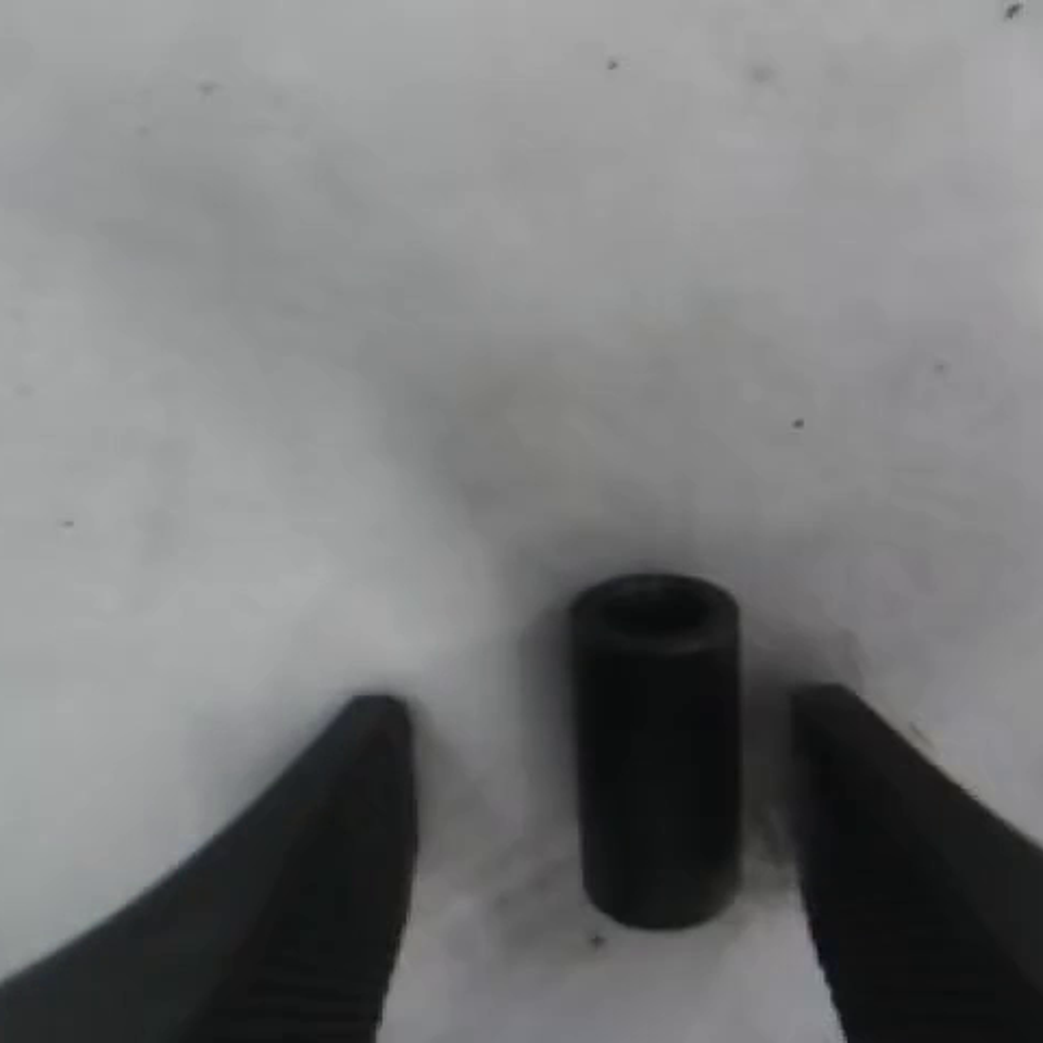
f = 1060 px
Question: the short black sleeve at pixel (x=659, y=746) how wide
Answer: approx. 1.8 cm

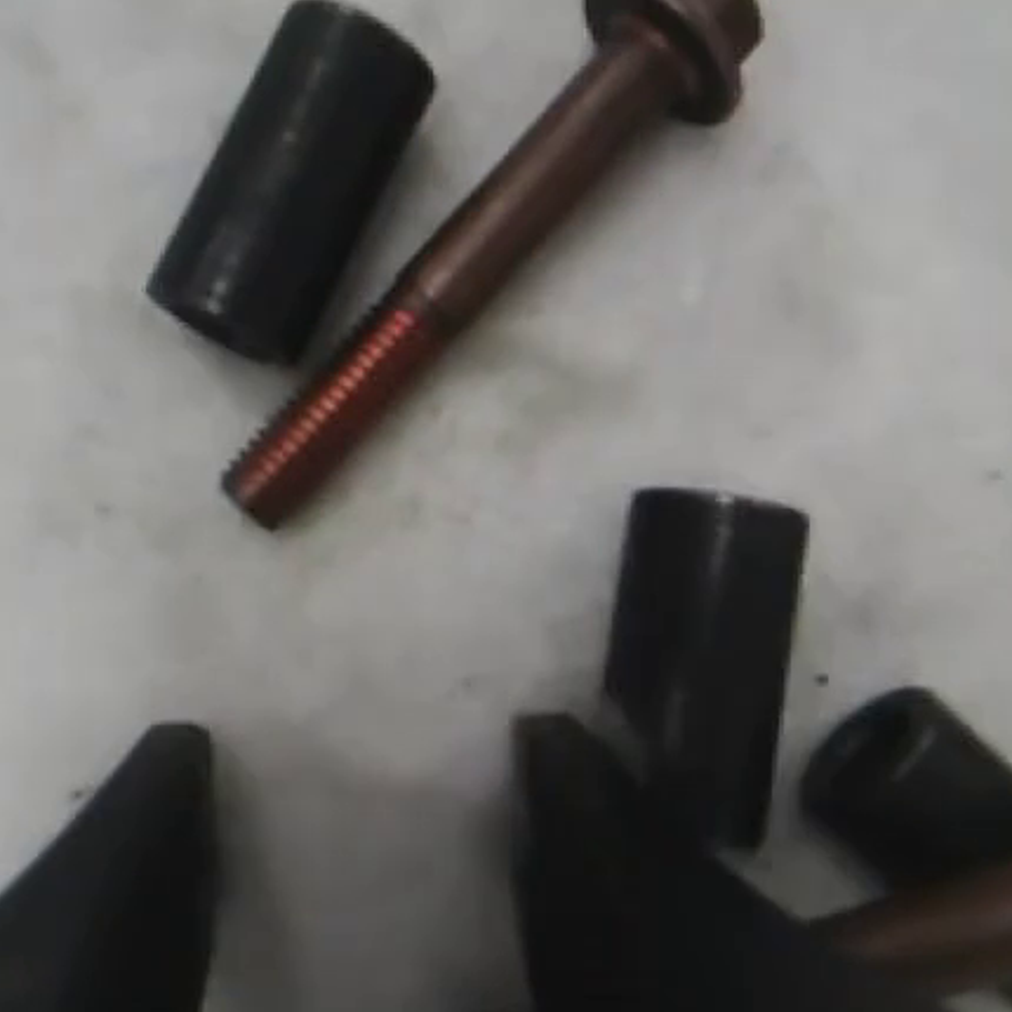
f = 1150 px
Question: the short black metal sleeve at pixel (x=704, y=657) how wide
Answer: approx. 1.7 cm

